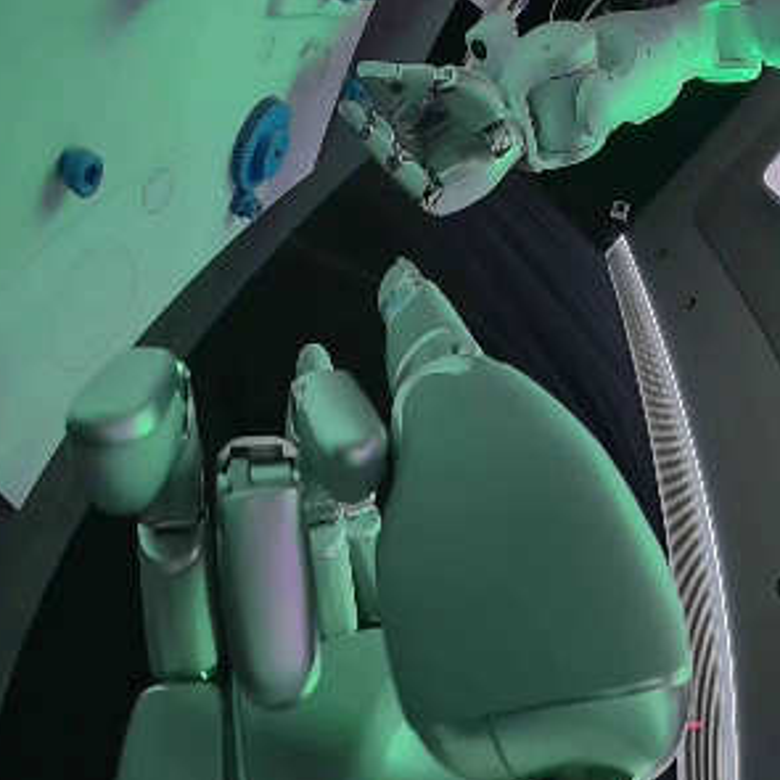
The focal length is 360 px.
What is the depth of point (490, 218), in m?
1.577
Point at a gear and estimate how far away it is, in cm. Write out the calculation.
Location: (260, 141)
Edge pixels: (240, 189), (282, 104)
Apparent size = √((282 − 240)² + (189 − 104)²) = 95 px
Physical size ≈ 5.9 cm
Distance from the camera = focal length × physical size / apparent size = 360 × 5.9 / 95 = 22.4 cm
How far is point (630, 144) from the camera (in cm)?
230.9
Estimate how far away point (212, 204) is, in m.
0.218
